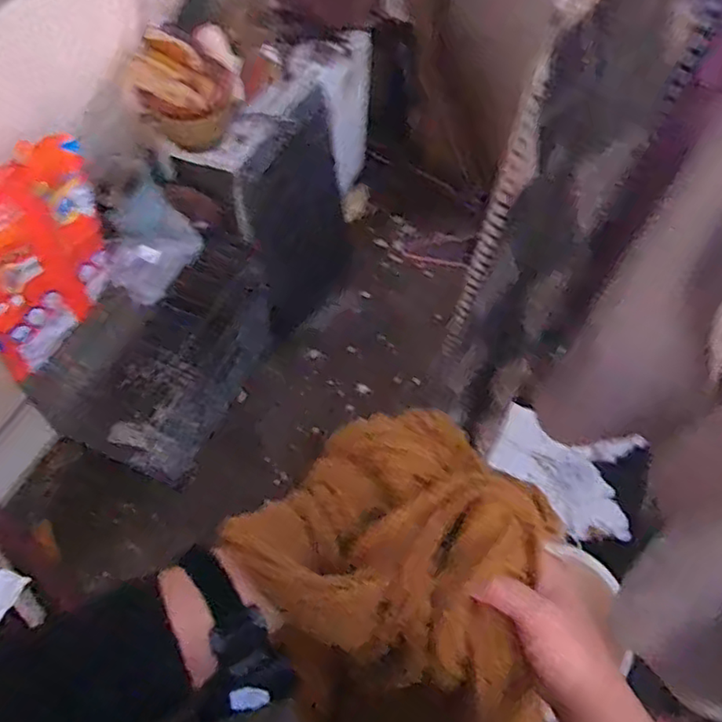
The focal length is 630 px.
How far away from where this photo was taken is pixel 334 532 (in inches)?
16.58

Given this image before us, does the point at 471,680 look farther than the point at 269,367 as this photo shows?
No

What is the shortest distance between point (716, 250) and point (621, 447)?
1119 mm

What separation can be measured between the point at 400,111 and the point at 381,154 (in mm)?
166

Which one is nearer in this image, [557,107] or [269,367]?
[557,107]

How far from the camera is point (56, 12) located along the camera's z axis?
1149 millimetres

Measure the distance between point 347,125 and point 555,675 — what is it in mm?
1714

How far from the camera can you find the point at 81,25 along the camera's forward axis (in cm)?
120.4

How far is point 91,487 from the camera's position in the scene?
5.231 ft

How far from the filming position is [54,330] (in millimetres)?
1230

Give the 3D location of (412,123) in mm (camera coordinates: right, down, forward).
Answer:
(187, -862, 2289)

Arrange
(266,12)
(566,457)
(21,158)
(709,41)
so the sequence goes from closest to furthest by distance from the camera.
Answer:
1. (709,41)
2. (21,158)
3. (266,12)
4. (566,457)

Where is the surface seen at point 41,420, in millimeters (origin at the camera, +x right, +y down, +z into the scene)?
(-772, 144, 1512)

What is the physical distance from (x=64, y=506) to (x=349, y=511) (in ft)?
4.57

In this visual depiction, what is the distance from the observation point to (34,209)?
44.02 inches

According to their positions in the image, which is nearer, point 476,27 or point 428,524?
point 428,524

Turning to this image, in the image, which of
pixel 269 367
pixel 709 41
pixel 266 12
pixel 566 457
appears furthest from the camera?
pixel 269 367

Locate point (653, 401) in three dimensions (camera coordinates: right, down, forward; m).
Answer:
(0.332, 0.046, 0.712)

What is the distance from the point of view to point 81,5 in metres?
1.19

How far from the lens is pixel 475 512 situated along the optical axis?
40.6 centimetres

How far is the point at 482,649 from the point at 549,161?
464 millimetres

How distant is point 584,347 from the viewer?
723 mm

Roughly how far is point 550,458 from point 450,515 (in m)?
1.24
